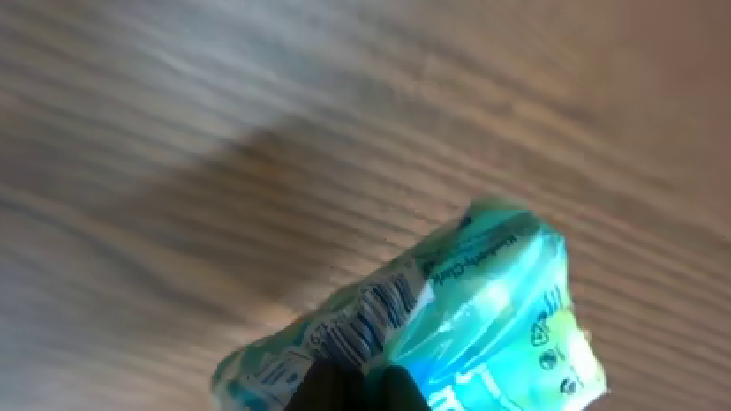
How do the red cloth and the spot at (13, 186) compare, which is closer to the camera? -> I can't see the red cloth here.
What distance separates the spot at (719, 80) from the camera? -> 26.6 cm.
Give me the depth of the barcode. -> 10.3 cm.
Say the depth of the spot at (617, 394). -> 30.1 cm.
